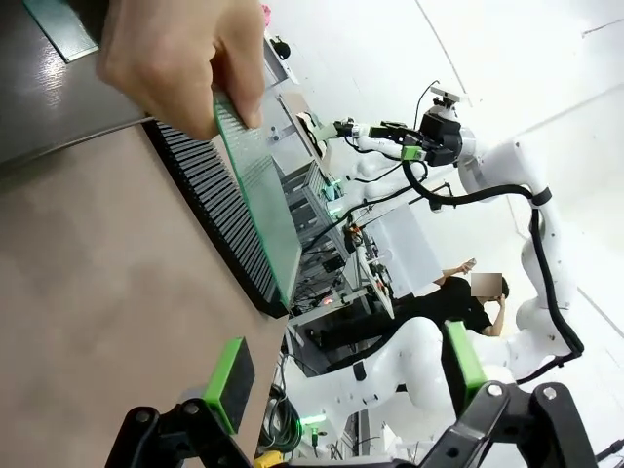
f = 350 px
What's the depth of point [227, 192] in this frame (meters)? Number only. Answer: 0.66
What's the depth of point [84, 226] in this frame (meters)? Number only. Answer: 0.33
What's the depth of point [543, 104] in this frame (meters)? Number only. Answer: 3.61
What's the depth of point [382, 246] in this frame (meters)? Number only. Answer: 2.68
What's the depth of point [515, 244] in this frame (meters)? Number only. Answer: 4.49
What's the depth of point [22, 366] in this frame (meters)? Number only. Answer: 0.20
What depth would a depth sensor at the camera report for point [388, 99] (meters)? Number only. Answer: 3.90
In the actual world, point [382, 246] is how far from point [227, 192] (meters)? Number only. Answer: 2.14
